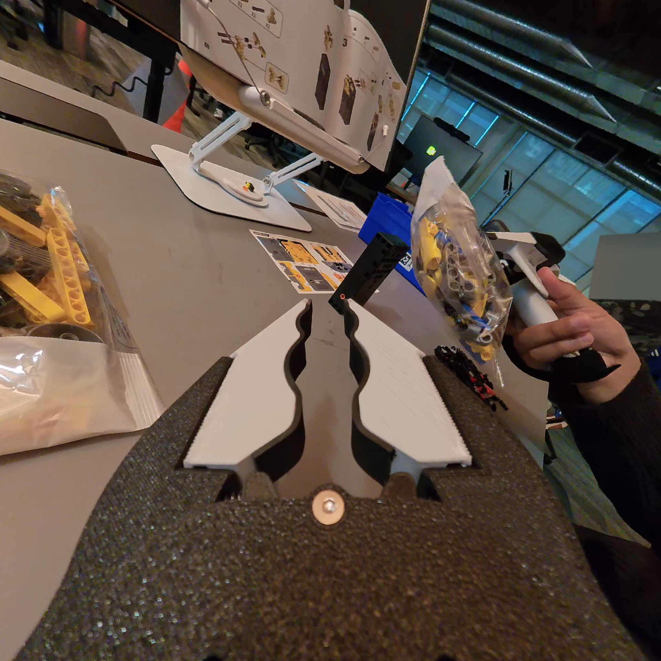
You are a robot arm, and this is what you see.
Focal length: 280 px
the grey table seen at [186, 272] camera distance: 25 centimetres
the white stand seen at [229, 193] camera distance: 42 centimetres
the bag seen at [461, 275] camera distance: 18 centimetres
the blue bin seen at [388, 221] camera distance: 61 centimetres
